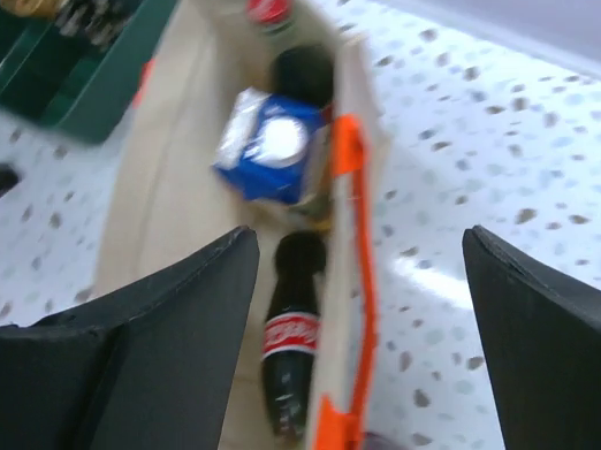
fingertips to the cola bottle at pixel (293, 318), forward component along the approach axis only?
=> Roughly 7.8 centimetres
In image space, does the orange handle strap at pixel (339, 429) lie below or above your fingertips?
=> Below
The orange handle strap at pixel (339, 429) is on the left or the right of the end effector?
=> Left
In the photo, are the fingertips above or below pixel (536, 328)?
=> Above
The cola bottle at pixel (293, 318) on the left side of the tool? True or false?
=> True
